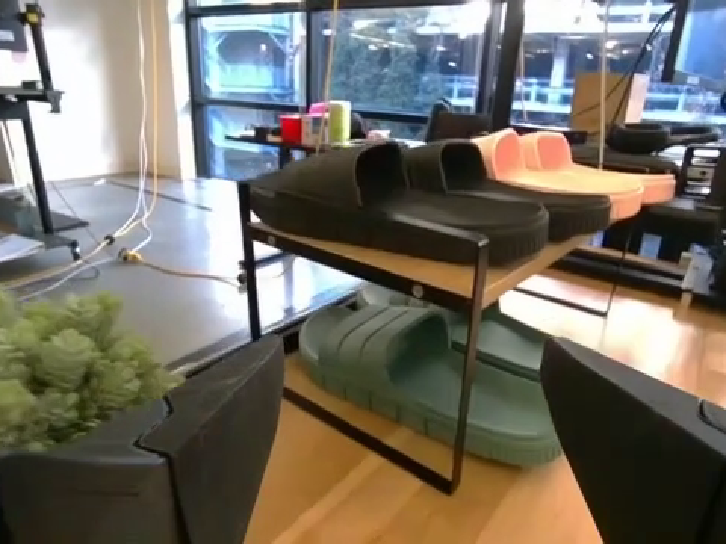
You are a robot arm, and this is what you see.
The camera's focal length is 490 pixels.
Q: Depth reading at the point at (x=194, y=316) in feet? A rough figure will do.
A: 8 feet.
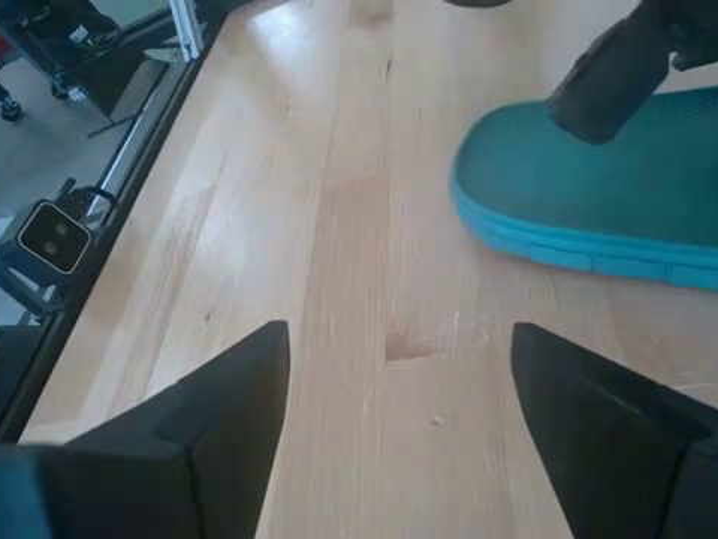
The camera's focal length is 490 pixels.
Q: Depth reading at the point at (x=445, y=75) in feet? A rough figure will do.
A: 1 foot.
